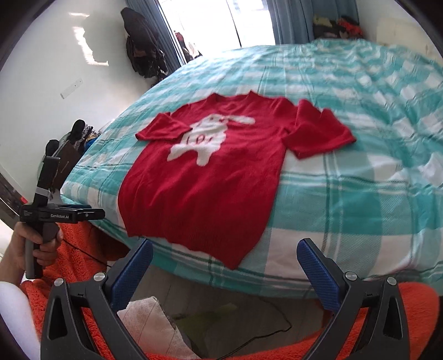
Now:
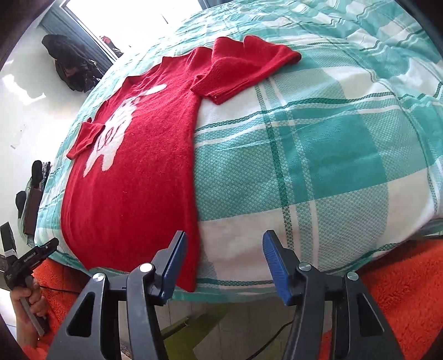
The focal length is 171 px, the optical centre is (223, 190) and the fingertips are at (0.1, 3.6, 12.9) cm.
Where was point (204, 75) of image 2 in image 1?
[289, 130]
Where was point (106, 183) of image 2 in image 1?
[200, 176]
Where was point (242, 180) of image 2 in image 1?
[306, 212]
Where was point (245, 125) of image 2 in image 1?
[314, 180]
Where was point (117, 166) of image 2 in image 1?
[214, 168]
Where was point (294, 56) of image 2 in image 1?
[352, 140]
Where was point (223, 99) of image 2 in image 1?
[303, 156]
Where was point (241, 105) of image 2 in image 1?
[313, 165]
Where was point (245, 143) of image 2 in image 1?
[313, 191]
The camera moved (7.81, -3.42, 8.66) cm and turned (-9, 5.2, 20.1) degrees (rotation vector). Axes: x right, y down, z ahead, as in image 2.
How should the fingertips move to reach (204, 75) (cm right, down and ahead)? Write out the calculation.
Same point in image 1: (289, 130)
Lens distortion: too large to triangulate
Estimated depth ≈ 20.9 cm
Right of the camera ≈ -2.9 cm
Down from the camera ≈ -16.9 cm
Offset = (right, down, depth) - fingertips = (-2.9, -16.9, 20.9) - (0.1, 3.6, 12.9) = (-3.0, -20.5, 8.0) cm
Is that point where the fingertips would close? no
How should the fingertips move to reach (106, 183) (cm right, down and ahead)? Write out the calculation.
Same point in image 1: (200, 176)
Lens distortion: too large to triangulate
Estimated depth ≈ 18.8 cm
Right of the camera ≈ -15.7 cm
Down from the camera ≈ -0.9 cm
Offset = (right, down, depth) - fingertips = (-15.7, -0.9, 18.8) - (0.1, 3.6, 12.9) = (-15.8, -4.5, 5.9) cm
Is that point where the fingertips would close? no
